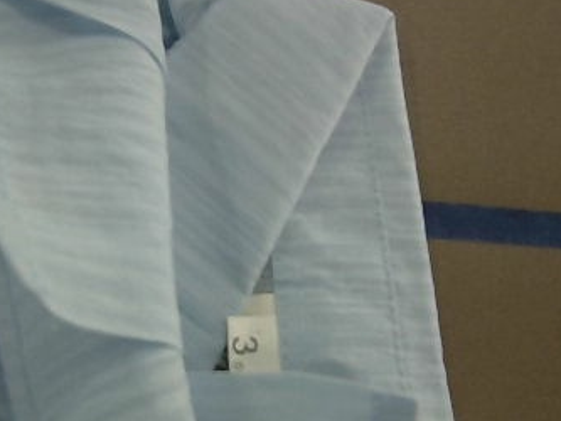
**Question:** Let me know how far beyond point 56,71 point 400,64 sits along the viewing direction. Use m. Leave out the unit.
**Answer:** 0.035

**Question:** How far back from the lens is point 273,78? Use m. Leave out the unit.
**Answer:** 0.196

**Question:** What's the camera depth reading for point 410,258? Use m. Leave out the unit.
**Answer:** 0.194

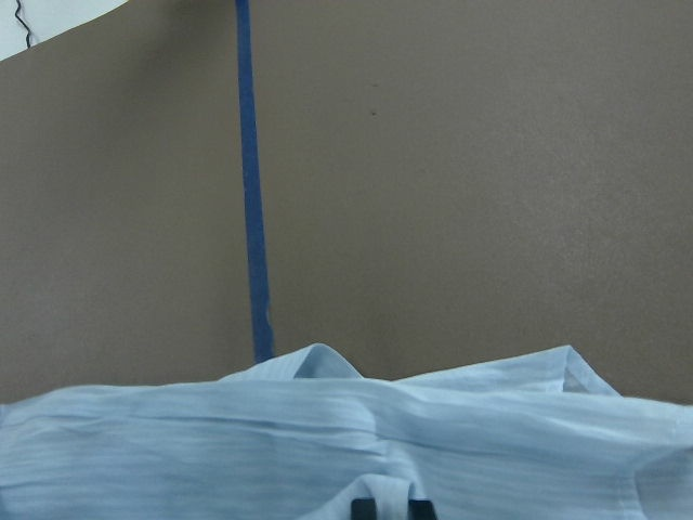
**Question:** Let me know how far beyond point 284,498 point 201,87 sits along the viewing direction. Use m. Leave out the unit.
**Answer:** 0.150

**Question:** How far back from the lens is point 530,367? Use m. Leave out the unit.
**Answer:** 0.188

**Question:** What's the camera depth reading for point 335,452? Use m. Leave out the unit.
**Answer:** 0.182

